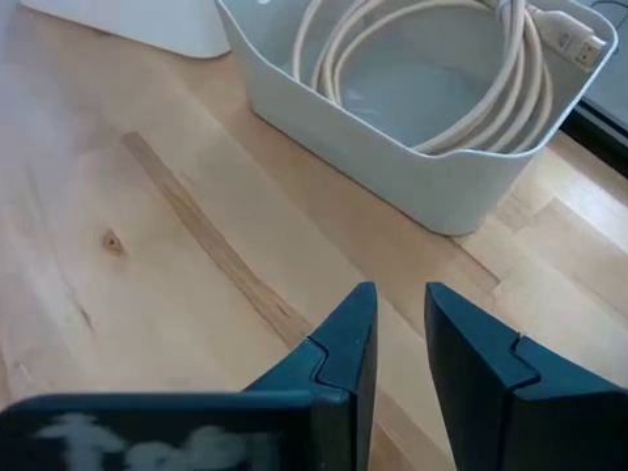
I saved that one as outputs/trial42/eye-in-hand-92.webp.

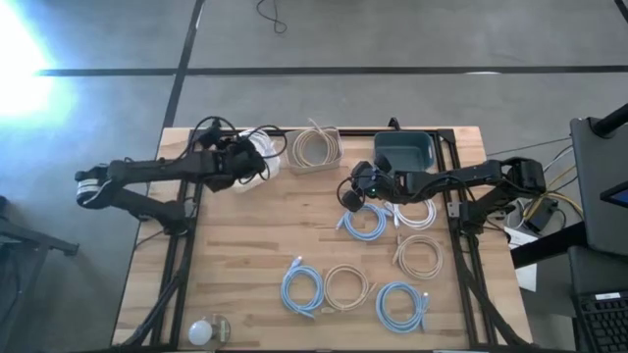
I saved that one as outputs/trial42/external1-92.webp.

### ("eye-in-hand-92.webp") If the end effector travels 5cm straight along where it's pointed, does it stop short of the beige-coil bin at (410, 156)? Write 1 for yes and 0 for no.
1

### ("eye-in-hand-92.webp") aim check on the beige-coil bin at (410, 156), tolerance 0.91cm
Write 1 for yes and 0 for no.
0

